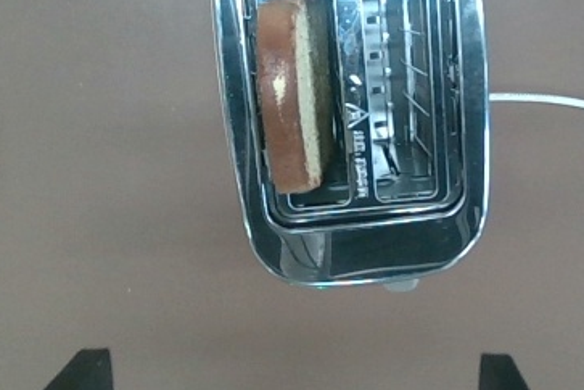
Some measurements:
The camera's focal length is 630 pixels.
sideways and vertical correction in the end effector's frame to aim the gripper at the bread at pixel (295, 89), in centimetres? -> 1.2 centimetres to the left / 6.8 centimetres up
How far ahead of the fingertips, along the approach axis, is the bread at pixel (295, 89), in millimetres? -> 152 millimetres
